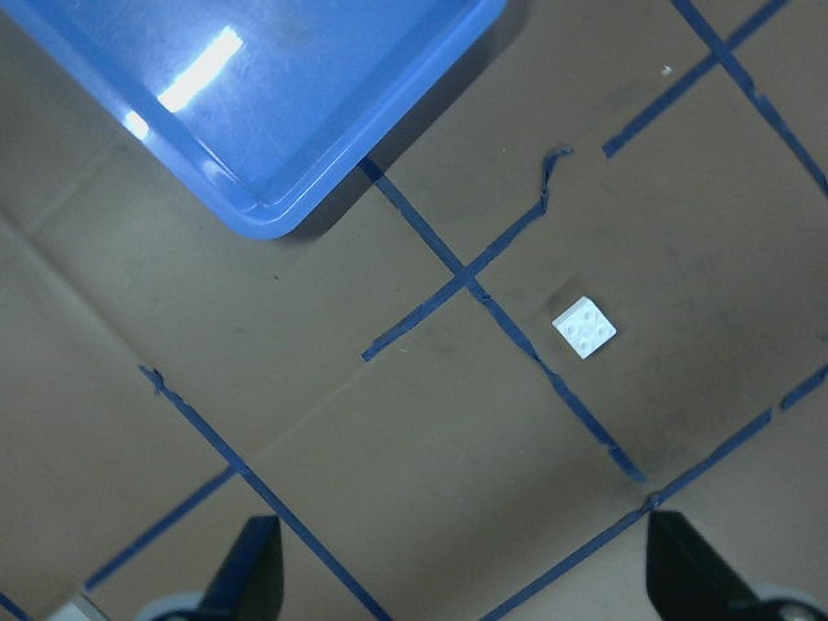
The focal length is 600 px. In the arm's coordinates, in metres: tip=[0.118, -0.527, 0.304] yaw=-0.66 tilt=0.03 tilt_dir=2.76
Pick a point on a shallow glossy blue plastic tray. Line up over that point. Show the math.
Shallow glossy blue plastic tray: pixel (260, 97)
Going straight down, the gripper lands at: (443, 337)
Offset right in the picture ≈ -0.132 m
Offset up in the picture ≈ 0.183 m
Picture right, in the arm's axes = (cos(yaw), sin(yaw)) = (cos(-0.66), sin(-0.66)) = (0.790, -0.613)
Picture up, in the arm's axes = (-sin(yaw), cos(yaw)) = (0.613, 0.790)
Move = offset right * picture right + offset up * picture up = -0.132 * (0.790, -0.613) + 0.183 * (0.613, 0.790) = (0.008, 0.225) m
New position = tip + move = (0.118, -0.527) + (0.008, 0.225) = (0.126, -0.302) m
Length of the move = sqrt(0.008^2 + 0.225^2) = 0.225 m
Lined up before the move (within 0.02 m)? 0.225 >= 0.02, so no
